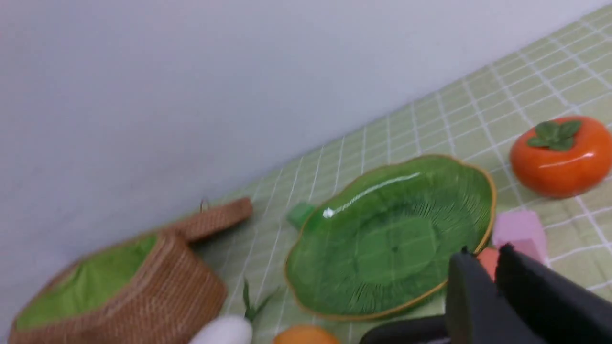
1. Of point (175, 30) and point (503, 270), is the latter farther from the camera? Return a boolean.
false
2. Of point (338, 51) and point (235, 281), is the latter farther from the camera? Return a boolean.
false
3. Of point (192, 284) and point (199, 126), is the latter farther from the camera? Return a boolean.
true
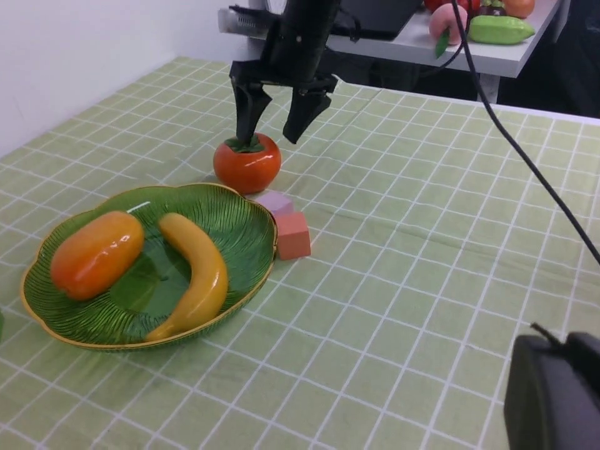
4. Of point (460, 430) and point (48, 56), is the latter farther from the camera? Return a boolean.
true
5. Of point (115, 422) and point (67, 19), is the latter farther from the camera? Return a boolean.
true
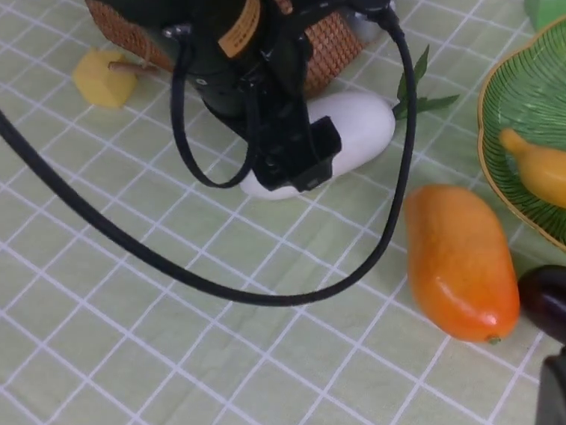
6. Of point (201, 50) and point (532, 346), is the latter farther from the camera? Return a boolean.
true
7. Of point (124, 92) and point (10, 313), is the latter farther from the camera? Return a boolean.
false
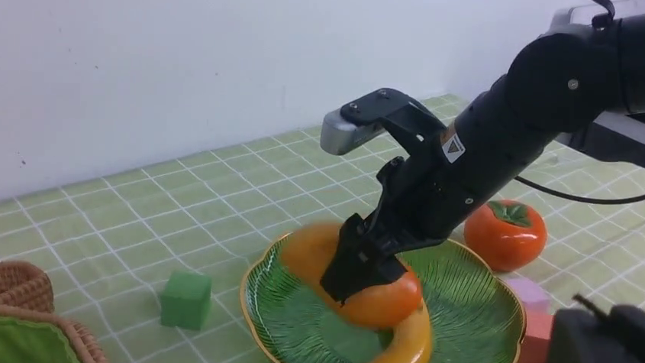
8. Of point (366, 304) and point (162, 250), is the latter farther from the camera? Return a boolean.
true
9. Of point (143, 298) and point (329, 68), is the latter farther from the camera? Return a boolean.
true
